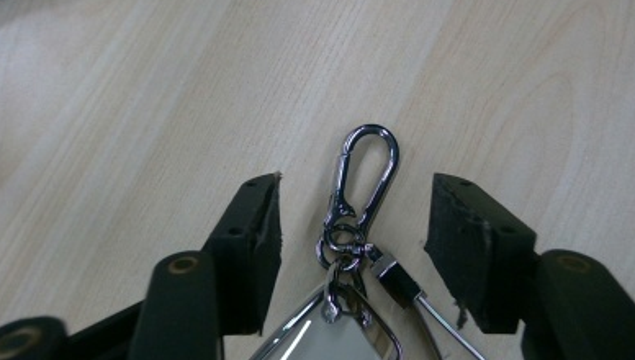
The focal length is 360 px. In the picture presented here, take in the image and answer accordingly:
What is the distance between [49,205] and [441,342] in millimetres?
158

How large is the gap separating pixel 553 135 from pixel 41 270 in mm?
200

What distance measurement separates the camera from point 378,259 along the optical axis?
0.377 ft

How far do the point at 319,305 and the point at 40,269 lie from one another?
113mm

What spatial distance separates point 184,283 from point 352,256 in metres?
0.066

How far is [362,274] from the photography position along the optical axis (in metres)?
0.125

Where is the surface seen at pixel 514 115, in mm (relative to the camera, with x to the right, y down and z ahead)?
(71, -23, 125)

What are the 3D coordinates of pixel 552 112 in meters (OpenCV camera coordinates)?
(0.084, -0.024, 0.124)

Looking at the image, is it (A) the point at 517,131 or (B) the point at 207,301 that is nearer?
(B) the point at 207,301

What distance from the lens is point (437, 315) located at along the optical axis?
4.56 inches

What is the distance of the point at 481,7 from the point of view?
130 millimetres

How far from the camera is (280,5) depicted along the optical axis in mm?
140

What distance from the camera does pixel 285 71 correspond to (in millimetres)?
137

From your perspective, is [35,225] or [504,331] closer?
[504,331]

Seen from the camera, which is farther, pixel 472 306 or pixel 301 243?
pixel 301 243

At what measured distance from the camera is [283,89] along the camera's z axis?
0.448ft

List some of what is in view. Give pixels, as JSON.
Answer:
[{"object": "keyring", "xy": [360, 193]}]

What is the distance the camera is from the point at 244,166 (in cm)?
13.6
